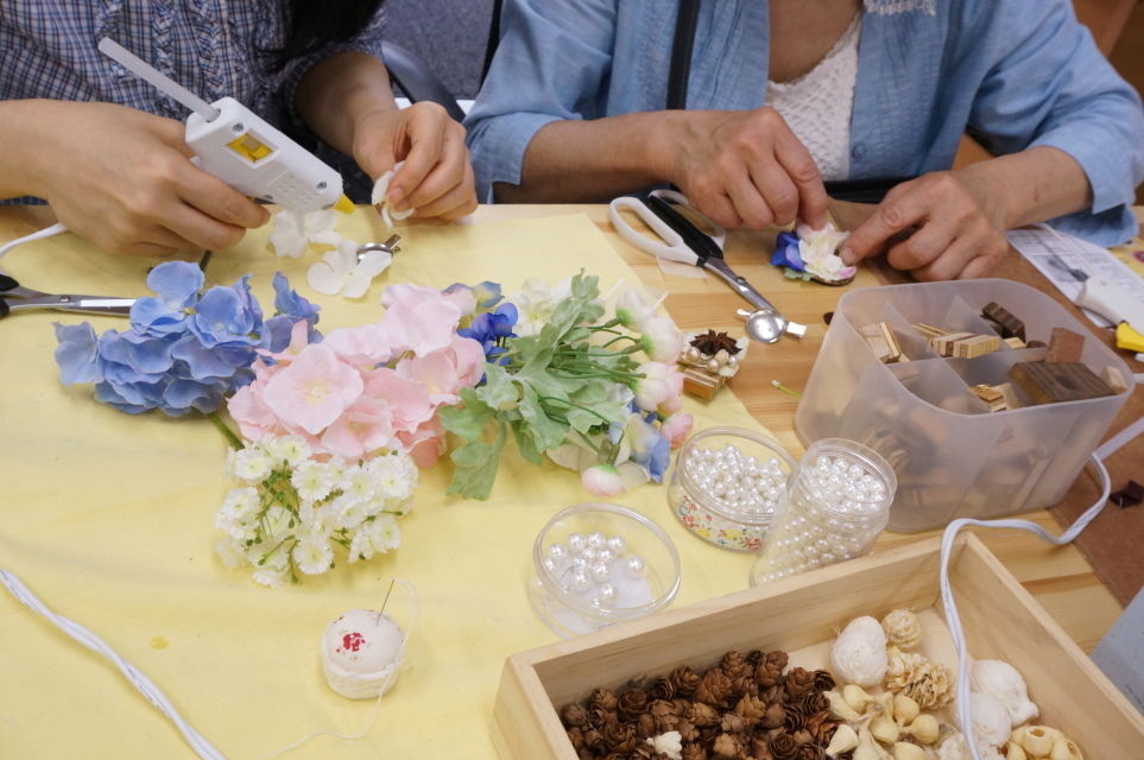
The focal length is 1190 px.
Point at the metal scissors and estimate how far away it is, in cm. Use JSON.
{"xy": [696, 254], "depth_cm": 82.3}
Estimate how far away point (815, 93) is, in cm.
96.6
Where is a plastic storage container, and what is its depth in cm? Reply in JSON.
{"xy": [947, 405], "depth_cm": 64.7}
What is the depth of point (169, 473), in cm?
59.8
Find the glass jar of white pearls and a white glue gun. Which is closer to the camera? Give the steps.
Glass jar of white pearls: pixel (828, 510), depth: about 57.3 cm
White glue gun: pixel (244, 146), depth: about 65.1 cm
Compare the depths: 57.3 < 65.1
Answer: glass jar of white pearls
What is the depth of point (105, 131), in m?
0.659
